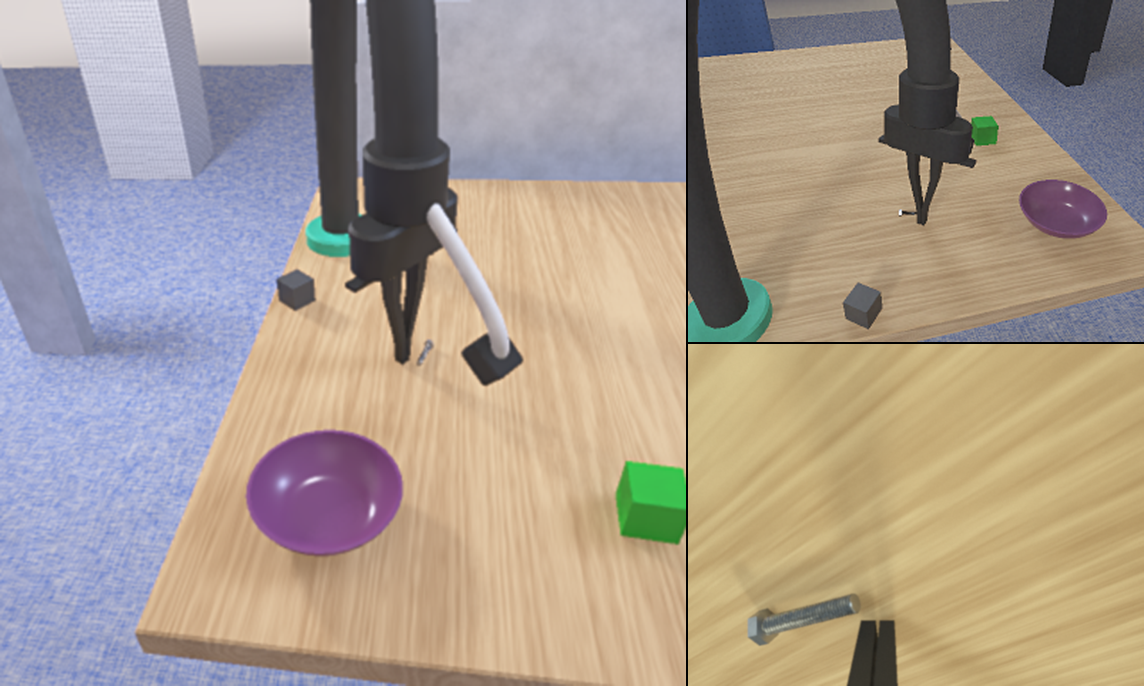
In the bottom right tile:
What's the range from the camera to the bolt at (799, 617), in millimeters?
The distance between the lens and the bolt at (799, 617) is 101 mm.
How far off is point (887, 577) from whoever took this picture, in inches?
From where the picture was taken, point (887, 577) is about 3.9 in away.
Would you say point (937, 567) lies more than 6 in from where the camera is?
no
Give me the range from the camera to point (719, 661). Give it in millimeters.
Point (719, 661) has a depth from the camera of 131 mm.
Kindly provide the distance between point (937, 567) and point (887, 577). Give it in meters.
Measured in 3D, the distance from point (937, 567) to point (887, 577) is 0.015 m.
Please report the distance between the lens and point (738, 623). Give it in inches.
Seen from the camera, point (738, 623) lies at a depth of 4.5 in.
